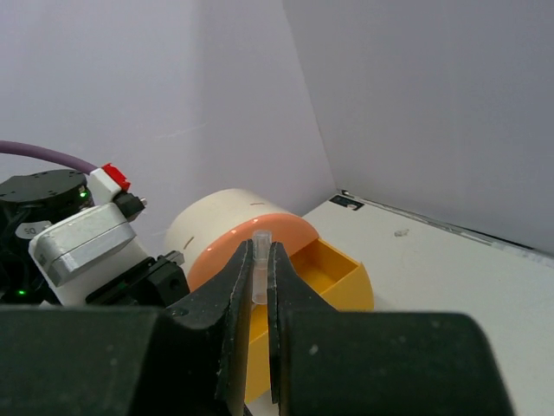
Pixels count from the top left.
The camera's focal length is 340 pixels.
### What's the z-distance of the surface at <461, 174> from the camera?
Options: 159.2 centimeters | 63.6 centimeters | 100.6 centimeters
63.6 centimeters

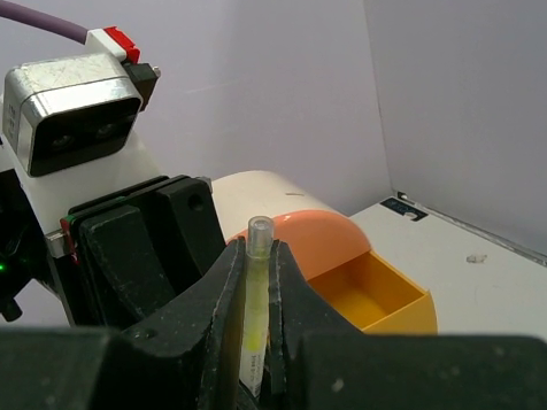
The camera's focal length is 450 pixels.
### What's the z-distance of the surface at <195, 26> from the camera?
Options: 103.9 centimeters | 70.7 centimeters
70.7 centimeters

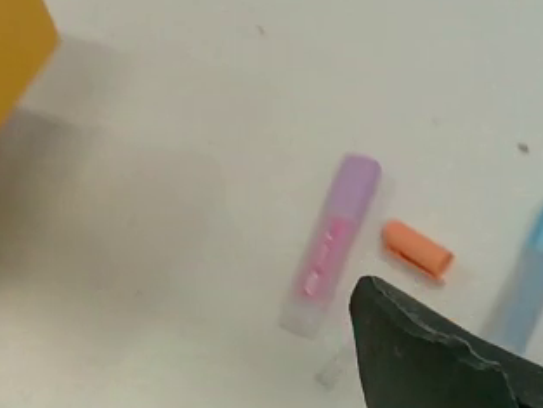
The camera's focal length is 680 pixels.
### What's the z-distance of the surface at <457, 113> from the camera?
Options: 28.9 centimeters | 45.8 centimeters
45.8 centimeters

